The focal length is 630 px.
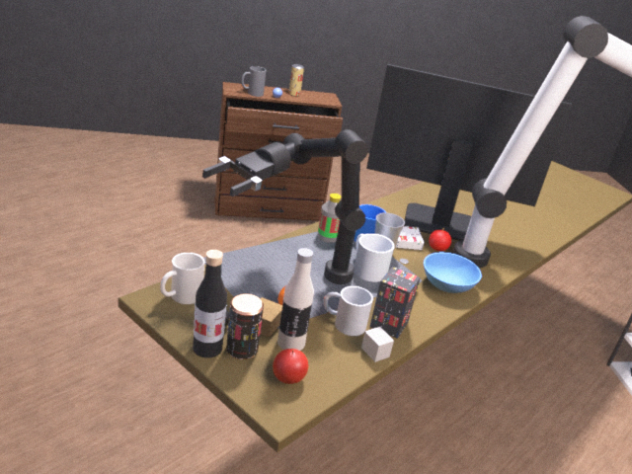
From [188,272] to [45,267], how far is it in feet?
4.52

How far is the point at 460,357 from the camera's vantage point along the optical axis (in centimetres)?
237.8

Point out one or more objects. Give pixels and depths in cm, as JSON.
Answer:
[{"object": "bottle", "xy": [296, 304], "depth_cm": 126.7}, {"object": "mug", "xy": [372, 261], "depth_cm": 156.8}, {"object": "monitor", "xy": [454, 141], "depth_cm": 176.6}, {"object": "box", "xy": [410, 239], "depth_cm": 176.5}]

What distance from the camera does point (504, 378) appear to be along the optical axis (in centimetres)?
230.9

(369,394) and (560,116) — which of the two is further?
(369,394)

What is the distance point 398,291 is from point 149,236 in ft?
5.61

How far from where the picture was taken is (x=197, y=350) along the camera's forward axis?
127.6 cm

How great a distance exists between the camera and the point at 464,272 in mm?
1659

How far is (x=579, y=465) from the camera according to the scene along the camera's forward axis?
1993 mm

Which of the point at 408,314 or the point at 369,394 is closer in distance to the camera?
the point at 408,314

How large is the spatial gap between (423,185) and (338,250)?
0.73 metres

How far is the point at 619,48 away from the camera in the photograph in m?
1.43

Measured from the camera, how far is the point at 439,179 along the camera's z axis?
73.14 inches

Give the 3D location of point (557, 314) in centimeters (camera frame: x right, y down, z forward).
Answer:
(106.6, 34.3, 272.4)

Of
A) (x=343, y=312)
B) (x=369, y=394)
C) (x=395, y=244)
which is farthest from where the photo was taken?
(x=369, y=394)

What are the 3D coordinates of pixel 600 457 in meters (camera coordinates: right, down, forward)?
(0.943, 0.732, 2.034)

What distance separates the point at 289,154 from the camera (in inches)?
57.29

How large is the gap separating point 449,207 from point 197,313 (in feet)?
3.03
